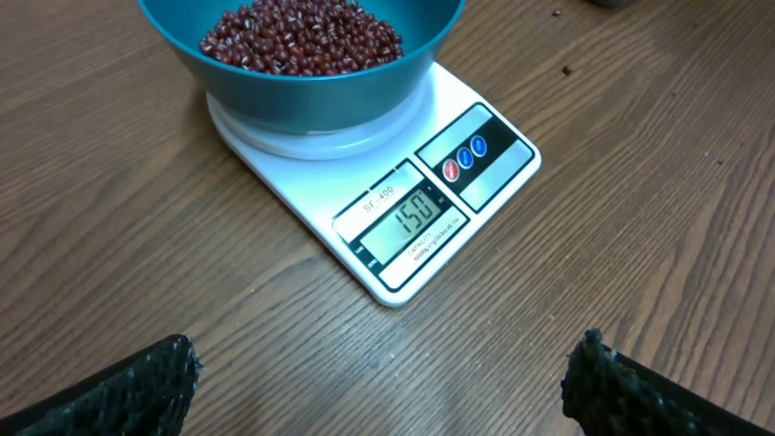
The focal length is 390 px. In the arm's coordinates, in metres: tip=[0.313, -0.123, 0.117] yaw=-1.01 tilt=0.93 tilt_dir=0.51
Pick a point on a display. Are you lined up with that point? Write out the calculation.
Display: at (406, 221)
Going straight down, the gripper lands at: (370, 392)
Gap right in the picture ≈ 0.017 m
Gap up in the picture ≈ 0.092 m
Picture right, in the arm's axes = (cos(yaw), sin(yaw)) = (cos(-1.01), sin(-1.01)) = (0.532, -0.847)
Picture up, in the arm's axes = (-sin(yaw), cos(yaw)) = (0.847, 0.532)
Move = gap right × picture right + gap up × picture up = 0.017 × (0.532, -0.847) + 0.092 × (0.847, 0.532) = (0.087, 0.035) m
Target = tip + move = (0.313, -0.123) + (0.087, 0.035) = (0.400, -0.088) m
Length of the move = √(0.087² + 0.035²) = 0.094 m
Lined up (within 0.02 m)? 0.094 ≥ 0.02, so no
